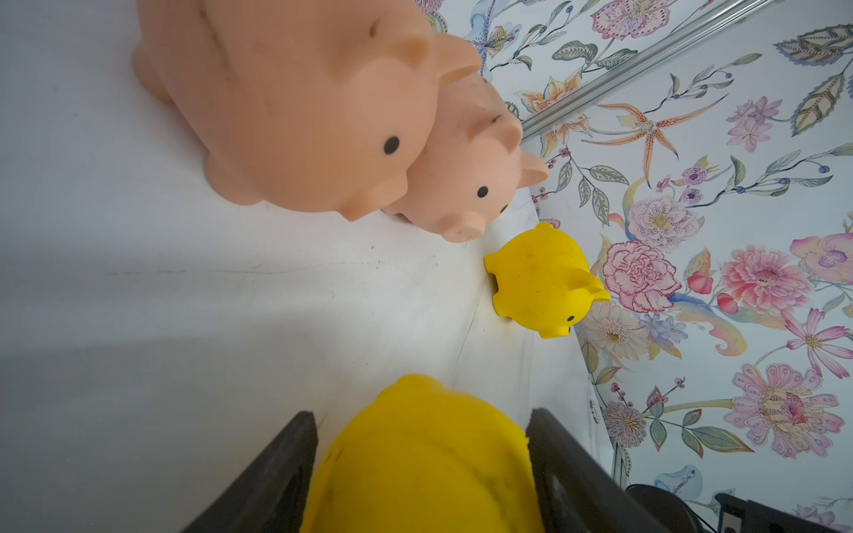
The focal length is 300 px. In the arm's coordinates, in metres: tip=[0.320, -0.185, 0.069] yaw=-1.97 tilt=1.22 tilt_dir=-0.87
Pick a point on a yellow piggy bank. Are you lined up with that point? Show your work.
Yellow piggy bank: pixel (549, 289)
Going straight down, the gripper lands at: (303, 433)
Offset right in the picture ≈ 0.211 m
Offset up in the picture ≈ 0.124 m
Picture right, in the arm's axes = (cos(yaw), sin(yaw)) = (cos(-1.97), sin(-1.97)) = (-0.389, -0.921)
Picture up, in the arm's axes = (-sin(yaw), cos(yaw)) = (0.921, -0.389)
Move = offset right × picture right + offset up × picture up = 0.211 × (-0.389, -0.921) + 0.124 × (0.921, -0.389) = (0.032, -0.243) m
Target = tip + move = (0.320, -0.185) + (0.032, -0.243) = (0.352, -0.428) m
Length of the move = √(0.032² + (-0.243)²) = 0.245 m
Lined up (within 0.02 m)? 0.245 ≥ 0.02, so no
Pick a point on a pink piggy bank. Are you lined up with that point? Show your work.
Pink piggy bank: pixel (466, 174)
Going straight down, the gripper lands at: (303, 433)
Offset right in the picture ≈ 0.037 m
Offset up in the picture ≈ 0.129 m
Picture right, in the arm's axes = (cos(yaw), sin(yaw)) = (cos(-1.97), sin(-1.97)) = (-0.389, -0.921)
Picture up, in the arm's axes = (-sin(yaw), cos(yaw)) = (0.921, -0.389)
Move = offset right × picture right + offset up × picture up = 0.037 × (-0.389, -0.921) + 0.129 × (0.921, -0.389) = (0.104, -0.084) m
Target = tip + move = (0.320, -0.185) + (0.104, -0.084) = (0.424, -0.269) m
Length of the move = √(0.104² + (-0.084)²) = 0.134 m
Lined up (within 0.02 m)? 0.134 ≥ 0.02, so no
